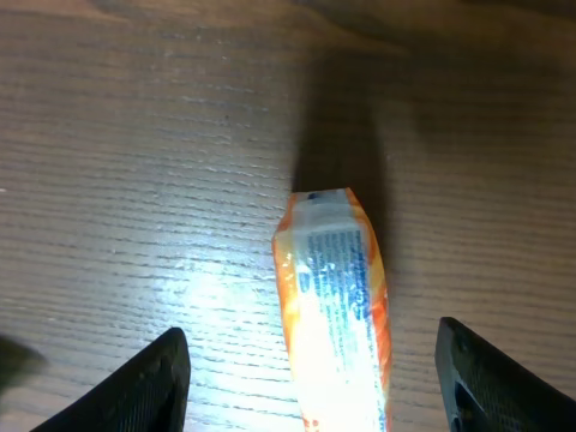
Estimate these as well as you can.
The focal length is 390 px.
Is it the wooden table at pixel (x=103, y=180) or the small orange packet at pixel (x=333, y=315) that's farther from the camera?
wooden table
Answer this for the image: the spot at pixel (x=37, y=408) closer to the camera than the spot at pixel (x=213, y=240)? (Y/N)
N
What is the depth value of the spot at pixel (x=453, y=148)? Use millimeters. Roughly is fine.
145
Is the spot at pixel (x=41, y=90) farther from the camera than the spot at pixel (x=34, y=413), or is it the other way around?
spot at pixel (x=34, y=413)
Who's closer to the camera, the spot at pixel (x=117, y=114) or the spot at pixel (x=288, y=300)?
spot at pixel (x=288, y=300)
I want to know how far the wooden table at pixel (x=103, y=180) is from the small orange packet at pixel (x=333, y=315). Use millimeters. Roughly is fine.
108
